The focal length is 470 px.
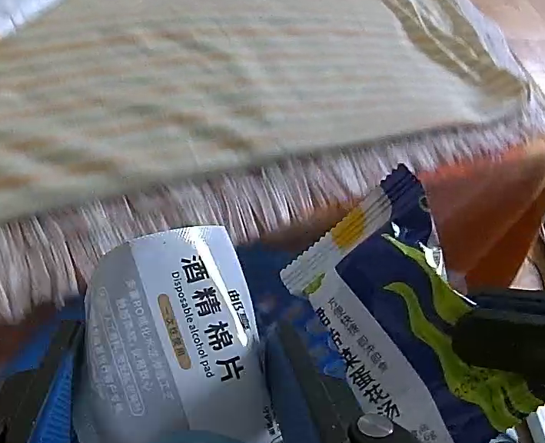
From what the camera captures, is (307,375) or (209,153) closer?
(307,375)

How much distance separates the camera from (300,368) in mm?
93

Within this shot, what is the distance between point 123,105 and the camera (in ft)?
0.628

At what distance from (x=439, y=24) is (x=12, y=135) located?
310 millimetres

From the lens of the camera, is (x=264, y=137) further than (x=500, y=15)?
No

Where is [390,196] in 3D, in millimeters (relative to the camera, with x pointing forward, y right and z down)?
(146, 37, -8)

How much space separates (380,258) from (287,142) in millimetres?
87

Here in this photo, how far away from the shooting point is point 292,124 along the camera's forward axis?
8.59 inches

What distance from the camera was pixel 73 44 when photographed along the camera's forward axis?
197 mm

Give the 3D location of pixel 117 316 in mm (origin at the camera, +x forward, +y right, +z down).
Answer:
(102, -34, 22)

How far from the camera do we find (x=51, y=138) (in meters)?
0.171

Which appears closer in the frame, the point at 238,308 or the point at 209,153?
the point at 238,308

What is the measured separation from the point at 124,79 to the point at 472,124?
0.214 metres

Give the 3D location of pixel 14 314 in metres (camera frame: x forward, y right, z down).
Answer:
(0.139, -0.085, 0.032)

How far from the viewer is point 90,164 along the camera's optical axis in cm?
17.2

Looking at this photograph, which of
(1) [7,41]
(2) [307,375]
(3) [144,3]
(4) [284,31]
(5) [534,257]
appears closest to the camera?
(2) [307,375]

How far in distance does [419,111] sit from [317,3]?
93 mm

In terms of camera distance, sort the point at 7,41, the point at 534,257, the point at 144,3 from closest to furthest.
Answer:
the point at 7,41 < the point at 144,3 < the point at 534,257

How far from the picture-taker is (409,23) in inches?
12.08

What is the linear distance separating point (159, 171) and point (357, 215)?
80mm

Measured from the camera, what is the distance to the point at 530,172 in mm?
342

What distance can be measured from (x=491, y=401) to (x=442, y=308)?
3.3 cm

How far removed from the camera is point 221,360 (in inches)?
4.08
